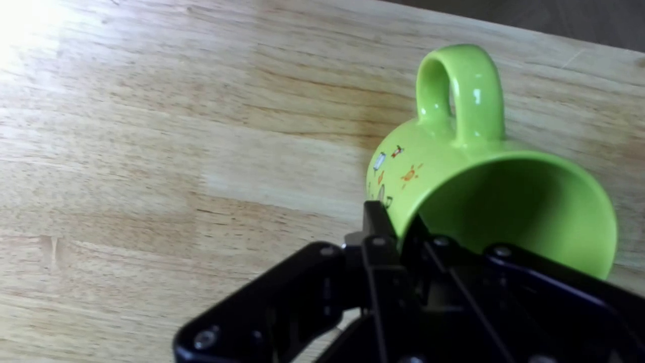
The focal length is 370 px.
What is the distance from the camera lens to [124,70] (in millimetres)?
228

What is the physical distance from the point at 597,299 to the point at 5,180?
1.069 feet

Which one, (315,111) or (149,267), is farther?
(149,267)

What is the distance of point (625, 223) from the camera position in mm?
257

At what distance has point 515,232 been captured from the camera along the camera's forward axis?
192 millimetres

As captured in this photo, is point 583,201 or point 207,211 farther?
point 207,211

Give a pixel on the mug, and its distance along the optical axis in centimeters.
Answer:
(468,145), 14.0 centimeters

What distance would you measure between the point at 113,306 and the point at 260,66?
210 millimetres

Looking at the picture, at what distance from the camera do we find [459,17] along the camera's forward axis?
8.60 inches

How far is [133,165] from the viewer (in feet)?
0.81

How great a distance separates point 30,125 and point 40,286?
0.397 feet

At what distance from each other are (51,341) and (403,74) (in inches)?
12.99

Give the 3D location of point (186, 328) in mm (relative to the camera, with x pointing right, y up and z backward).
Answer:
(-33, -35, -88)

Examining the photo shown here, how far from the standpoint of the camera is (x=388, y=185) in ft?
0.55

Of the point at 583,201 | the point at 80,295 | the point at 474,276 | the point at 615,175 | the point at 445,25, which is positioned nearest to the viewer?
the point at 474,276

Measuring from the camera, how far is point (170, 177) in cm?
24.8

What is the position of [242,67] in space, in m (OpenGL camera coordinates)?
(-0.051, 0.071, -0.227)

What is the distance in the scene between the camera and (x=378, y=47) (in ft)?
0.73
